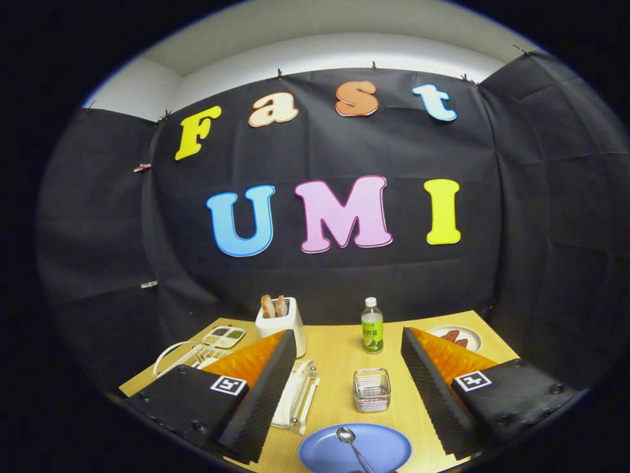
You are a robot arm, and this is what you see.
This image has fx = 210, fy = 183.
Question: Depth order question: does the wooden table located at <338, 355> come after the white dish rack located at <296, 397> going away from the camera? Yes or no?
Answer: yes

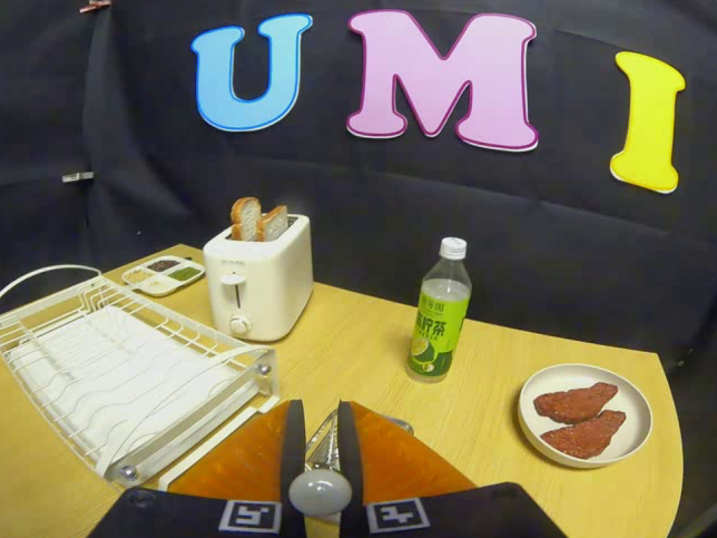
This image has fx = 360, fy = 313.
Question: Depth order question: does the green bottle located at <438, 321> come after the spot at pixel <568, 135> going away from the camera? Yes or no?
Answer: no

